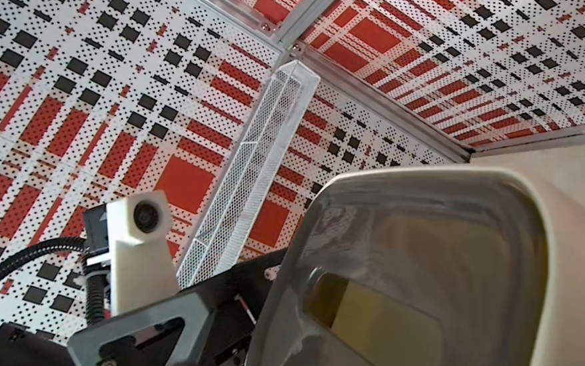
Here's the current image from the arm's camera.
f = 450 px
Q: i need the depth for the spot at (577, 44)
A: 0.514 metres
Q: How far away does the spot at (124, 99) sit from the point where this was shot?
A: 0.776 metres
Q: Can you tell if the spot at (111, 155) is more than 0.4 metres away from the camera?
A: Yes
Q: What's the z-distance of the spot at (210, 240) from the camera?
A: 0.761 metres
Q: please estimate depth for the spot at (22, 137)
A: 0.738 metres
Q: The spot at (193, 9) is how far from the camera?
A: 0.807 metres
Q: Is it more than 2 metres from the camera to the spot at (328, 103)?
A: No
